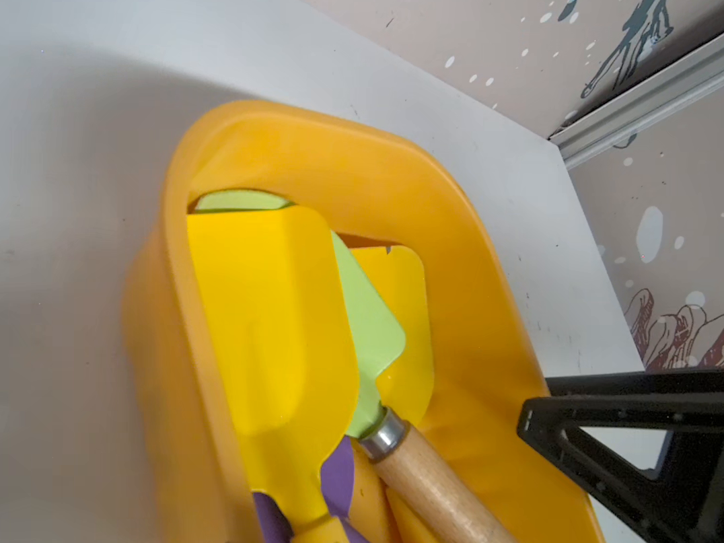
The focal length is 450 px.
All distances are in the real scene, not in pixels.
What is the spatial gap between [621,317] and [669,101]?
0.862 ft

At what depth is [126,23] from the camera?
7.75 inches

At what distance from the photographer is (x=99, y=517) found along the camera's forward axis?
0.116m

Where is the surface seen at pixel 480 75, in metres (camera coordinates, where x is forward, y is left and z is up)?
(0.540, -0.121, 0.196)

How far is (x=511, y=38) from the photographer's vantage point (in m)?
0.515

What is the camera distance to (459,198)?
0.199 m

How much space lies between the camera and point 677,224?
25.51 inches

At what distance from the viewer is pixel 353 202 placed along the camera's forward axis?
0.622 feet

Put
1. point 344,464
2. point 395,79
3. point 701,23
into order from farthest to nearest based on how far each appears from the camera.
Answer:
point 701,23
point 395,79
point 344,464

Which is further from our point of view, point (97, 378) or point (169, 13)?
point (169, 13)

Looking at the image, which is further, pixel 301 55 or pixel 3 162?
pixel 301 55

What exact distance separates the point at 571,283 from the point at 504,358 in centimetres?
34.6

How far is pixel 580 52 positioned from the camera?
1.927 feet

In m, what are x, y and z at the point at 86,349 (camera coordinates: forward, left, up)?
(0.132, 0.089, -0.023)

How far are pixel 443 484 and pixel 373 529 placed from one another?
1.40 inches

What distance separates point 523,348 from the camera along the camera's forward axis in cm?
19.5

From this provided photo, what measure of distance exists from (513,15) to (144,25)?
388mm
